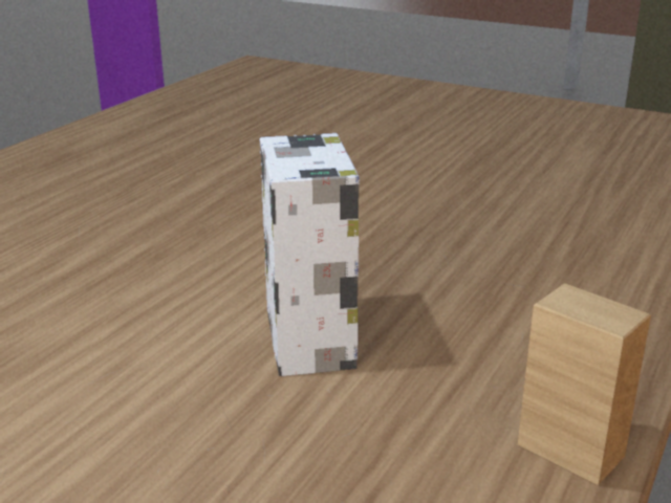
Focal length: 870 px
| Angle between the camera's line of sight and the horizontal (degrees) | 27 |
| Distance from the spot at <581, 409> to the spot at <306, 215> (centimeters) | 18.0 |
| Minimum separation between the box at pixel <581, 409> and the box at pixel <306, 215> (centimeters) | 11.3 |
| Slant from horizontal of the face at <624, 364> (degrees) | 89 |
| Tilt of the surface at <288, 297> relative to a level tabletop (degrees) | 90 |
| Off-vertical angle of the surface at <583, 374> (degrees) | 0 |
